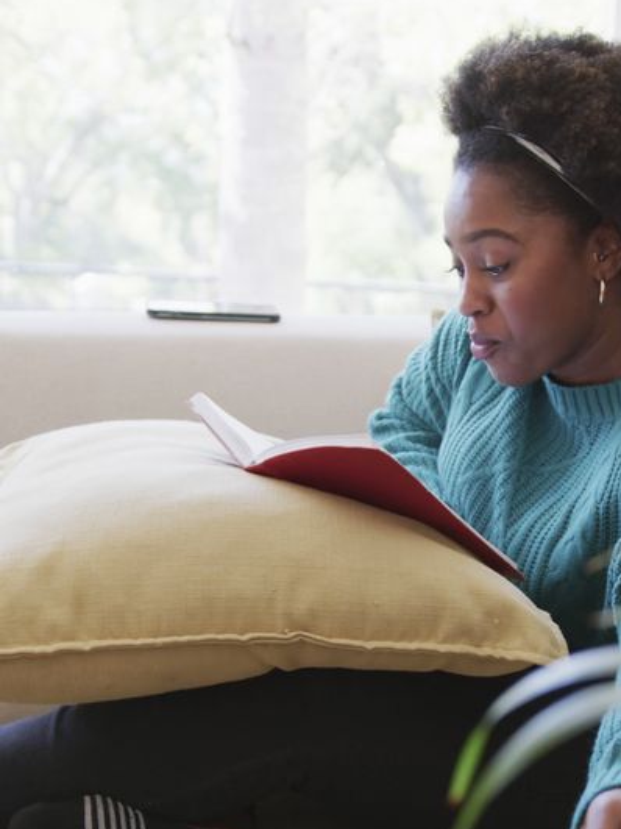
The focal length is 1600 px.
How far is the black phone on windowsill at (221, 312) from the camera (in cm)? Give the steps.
Endpoints: (145, 312), (280, 315)
Physical span: about 20.8 cm
Apparent span = sqrt((280 - 145)^2 + (315 - 312)^2) = 135 px
Distance from the camera = focal length * physical span / apparent span = 1600 * 20.8 / 135 = 246.5 cm
